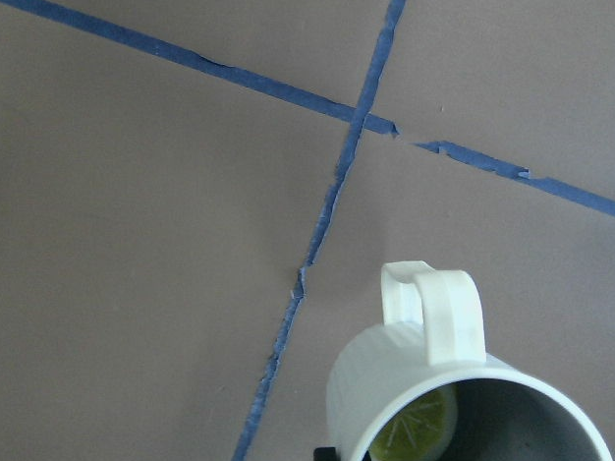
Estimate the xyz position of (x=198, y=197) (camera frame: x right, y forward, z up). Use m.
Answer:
(-0.070, 0.297, 0.022)

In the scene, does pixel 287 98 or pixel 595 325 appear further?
pixel 595 325

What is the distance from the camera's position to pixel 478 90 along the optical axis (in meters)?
0.303

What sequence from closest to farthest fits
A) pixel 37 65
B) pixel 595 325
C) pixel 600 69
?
pixel 37 65
pixel 600 69
pixel 595 325

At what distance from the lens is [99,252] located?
296mm

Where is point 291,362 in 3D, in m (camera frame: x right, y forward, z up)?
(-0.011, 0.317, -0.091)

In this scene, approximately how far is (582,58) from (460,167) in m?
0.110

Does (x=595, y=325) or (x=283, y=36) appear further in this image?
(x=595, y=325)

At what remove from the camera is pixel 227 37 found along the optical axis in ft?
0.934

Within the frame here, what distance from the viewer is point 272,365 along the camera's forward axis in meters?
0.317

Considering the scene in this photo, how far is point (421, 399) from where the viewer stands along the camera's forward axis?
209mm

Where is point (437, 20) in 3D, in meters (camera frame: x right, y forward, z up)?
(0.084, 0.294, 0.136)

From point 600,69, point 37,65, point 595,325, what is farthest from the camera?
point 595,325

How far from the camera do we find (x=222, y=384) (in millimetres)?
315

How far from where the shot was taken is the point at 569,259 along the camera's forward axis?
325 millimetres

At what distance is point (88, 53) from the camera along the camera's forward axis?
0.916 ft

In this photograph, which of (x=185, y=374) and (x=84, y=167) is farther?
(x=185, y=374)

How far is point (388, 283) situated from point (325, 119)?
0.125m

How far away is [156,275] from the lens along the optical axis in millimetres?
301

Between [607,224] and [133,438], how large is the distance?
366 mm

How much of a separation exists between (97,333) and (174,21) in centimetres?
20.6

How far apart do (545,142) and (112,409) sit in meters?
0.347

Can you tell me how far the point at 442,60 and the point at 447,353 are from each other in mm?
215
